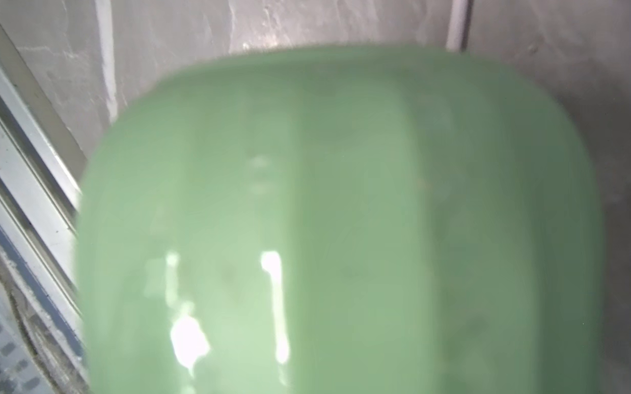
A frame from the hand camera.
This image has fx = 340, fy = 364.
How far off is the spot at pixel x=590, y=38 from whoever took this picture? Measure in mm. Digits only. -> 78
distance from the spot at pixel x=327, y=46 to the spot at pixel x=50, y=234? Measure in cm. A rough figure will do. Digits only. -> 16
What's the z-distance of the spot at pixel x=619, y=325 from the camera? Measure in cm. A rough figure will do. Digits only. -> 9
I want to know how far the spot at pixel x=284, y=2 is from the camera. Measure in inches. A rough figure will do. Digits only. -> 4
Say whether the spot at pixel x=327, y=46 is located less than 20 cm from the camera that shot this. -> yes
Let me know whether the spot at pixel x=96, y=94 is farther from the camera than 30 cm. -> no
